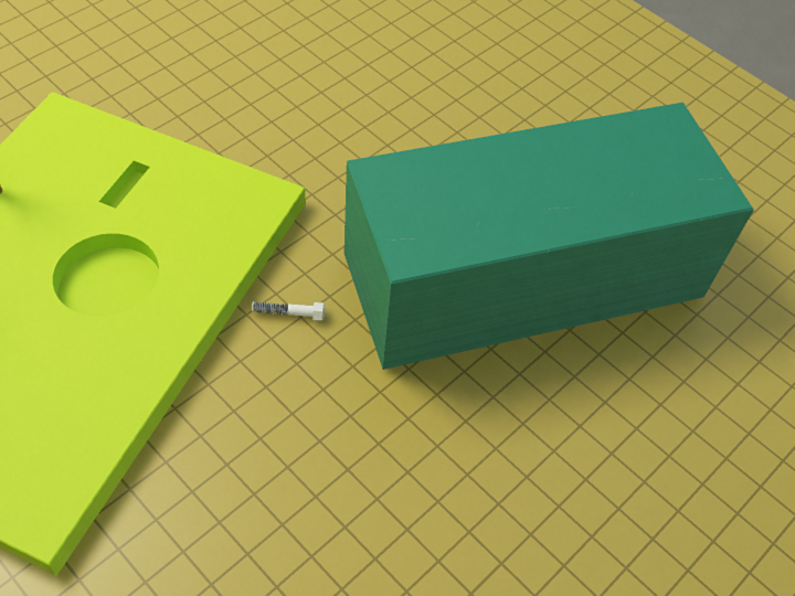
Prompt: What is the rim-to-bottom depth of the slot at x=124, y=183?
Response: About 8 millimeters

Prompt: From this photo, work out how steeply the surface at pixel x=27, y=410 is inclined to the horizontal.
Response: About 0 degrees

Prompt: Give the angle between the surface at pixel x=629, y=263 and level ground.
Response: About 90 degrees

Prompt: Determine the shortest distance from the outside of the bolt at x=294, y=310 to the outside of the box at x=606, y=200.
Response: About 17 millimeters

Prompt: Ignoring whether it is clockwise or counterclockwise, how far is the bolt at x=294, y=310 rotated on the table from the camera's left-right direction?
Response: About 3 degrees

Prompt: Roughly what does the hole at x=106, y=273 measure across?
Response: About 46 millimeters

